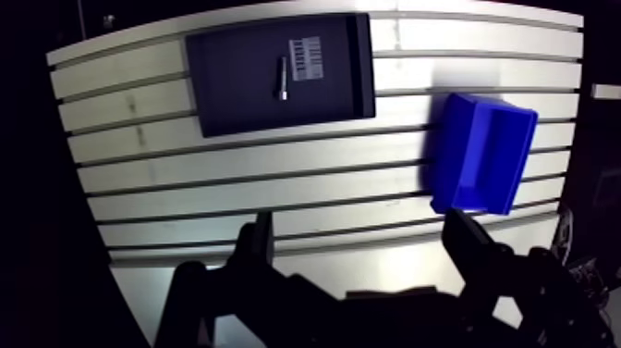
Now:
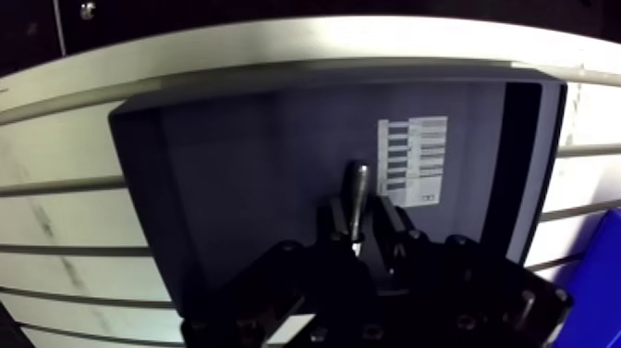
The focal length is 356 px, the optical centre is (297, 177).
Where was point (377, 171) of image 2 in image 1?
[291, 62]
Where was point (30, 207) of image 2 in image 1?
[125, 95]
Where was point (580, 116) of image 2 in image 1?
[403, 35]
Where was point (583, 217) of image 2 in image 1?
[429, 96]
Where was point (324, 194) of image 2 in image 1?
[269, 73]
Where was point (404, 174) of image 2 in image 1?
[303, 63]
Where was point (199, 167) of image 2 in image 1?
[217, 64]
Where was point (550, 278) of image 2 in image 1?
[421, 140]
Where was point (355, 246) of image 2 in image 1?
[284, 93]
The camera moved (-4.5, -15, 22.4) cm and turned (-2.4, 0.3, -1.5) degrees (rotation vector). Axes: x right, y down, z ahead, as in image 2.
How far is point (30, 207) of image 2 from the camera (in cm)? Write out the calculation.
Match in image 1: (125, 95)
Lens distortion: too large to triangulate
Estimated depth ≈ 18.9 cm
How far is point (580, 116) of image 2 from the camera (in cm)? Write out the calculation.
Match in image 1: (403, 35)
Lens distortion: too large to triangulate
Estimated depth ≈ 16.6 cm
